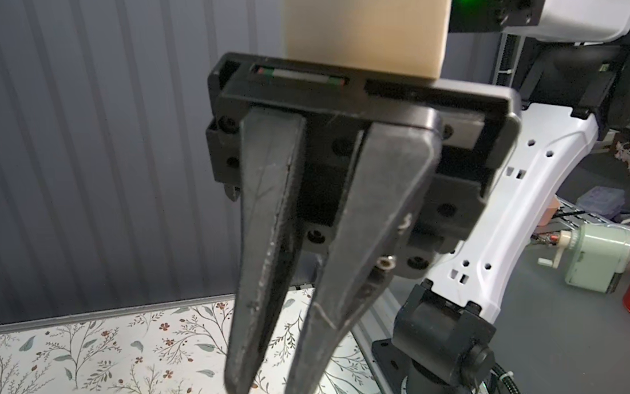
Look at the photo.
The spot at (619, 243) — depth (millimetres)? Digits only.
644
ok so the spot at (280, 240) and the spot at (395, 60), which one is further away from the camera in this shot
spot at (395, 60)
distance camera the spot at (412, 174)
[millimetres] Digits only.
115
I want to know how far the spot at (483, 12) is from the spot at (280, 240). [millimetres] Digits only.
163
